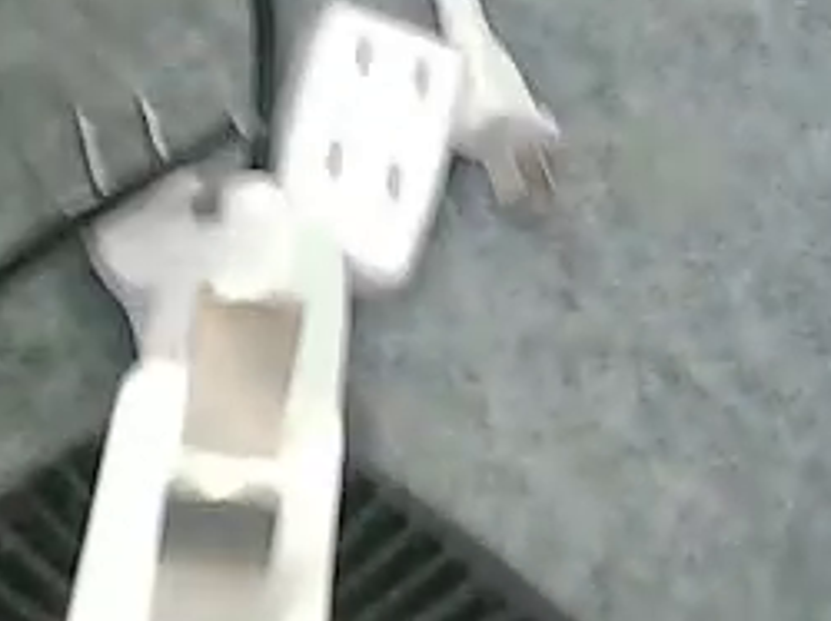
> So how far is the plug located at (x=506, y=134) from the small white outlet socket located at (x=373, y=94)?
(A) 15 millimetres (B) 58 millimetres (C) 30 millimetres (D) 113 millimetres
C
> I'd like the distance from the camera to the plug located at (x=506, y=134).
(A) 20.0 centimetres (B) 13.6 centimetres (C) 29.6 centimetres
C
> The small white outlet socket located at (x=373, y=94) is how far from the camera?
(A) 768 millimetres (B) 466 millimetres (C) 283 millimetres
C
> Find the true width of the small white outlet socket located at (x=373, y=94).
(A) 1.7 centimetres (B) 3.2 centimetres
B
